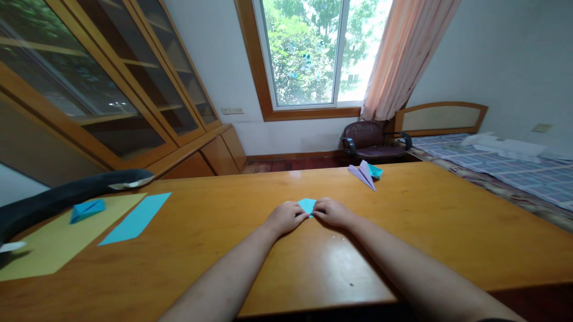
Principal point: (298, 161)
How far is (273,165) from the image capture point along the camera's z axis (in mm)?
1978

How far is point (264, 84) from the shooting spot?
4.577 feet

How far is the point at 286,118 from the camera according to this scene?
1659 mm

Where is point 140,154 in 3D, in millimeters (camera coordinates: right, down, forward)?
(-866, -48, 768)

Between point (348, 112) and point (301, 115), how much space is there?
57.8 centimetres

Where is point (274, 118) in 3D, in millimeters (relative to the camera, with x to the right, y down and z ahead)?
(-272, -661, 1643)

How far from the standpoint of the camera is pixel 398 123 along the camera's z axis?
1.661 metres

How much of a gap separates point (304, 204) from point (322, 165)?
58.89 inches

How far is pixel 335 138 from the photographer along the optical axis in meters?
1.802

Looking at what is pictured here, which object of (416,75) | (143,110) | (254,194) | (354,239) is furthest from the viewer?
(416,75)

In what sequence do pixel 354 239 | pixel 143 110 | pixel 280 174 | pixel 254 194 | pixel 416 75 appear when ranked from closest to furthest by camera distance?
pixel 354 239 < pixel 254 194 < pixel 280 174 < pixel 143 110 < pixel 416 75

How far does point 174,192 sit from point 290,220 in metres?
0.521

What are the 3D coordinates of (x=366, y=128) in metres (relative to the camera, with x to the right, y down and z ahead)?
(0.830, -0.526, 1.698)

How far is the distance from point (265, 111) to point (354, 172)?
1.429 metres

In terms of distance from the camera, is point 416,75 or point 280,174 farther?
point 416,75

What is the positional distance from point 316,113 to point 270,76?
2.162 feet

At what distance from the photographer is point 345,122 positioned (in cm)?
173.3

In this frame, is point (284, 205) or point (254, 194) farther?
point (254, 194)

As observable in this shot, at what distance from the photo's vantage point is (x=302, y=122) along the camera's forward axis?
67.45 inches

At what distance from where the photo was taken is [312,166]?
6.413ft

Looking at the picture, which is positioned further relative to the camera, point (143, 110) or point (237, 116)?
point (237, 116)

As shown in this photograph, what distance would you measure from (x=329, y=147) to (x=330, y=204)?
167.7cm

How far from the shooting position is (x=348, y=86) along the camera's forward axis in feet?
23.493
